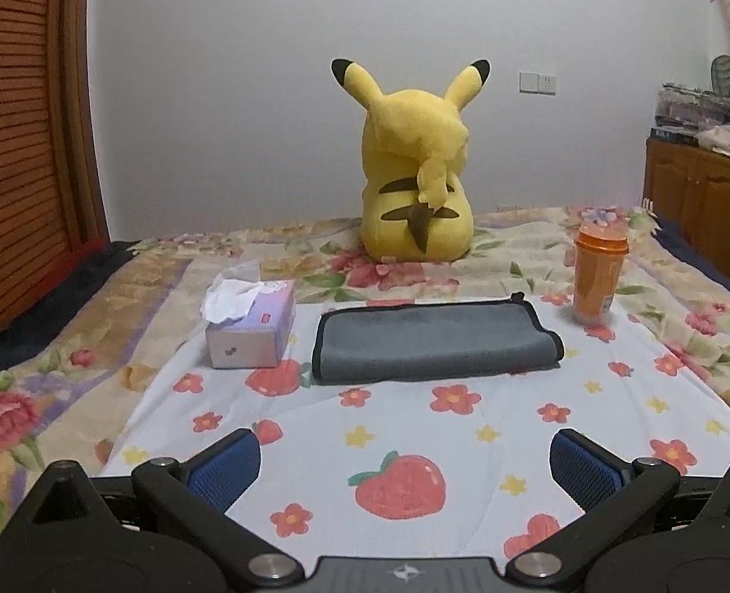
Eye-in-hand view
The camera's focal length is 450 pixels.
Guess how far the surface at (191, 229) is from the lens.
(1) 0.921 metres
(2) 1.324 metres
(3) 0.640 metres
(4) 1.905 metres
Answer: (4) 1.905 metres
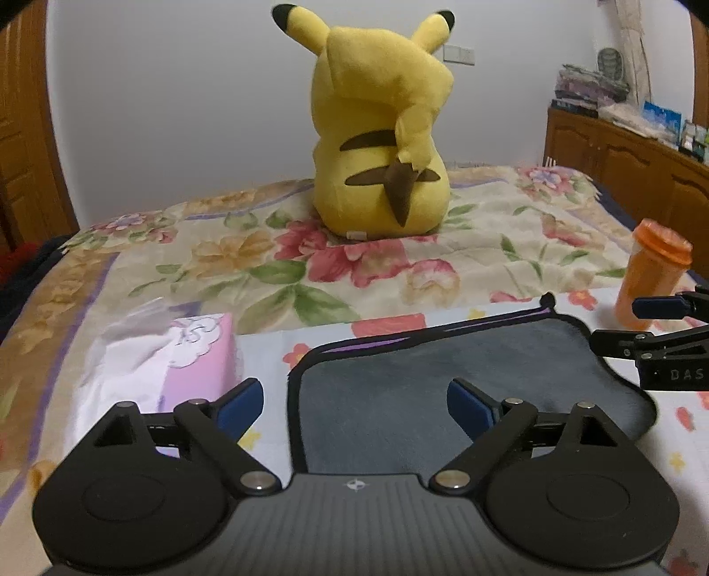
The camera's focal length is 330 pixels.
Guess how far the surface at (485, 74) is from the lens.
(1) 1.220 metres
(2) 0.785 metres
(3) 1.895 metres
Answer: (1) 1.220 metres
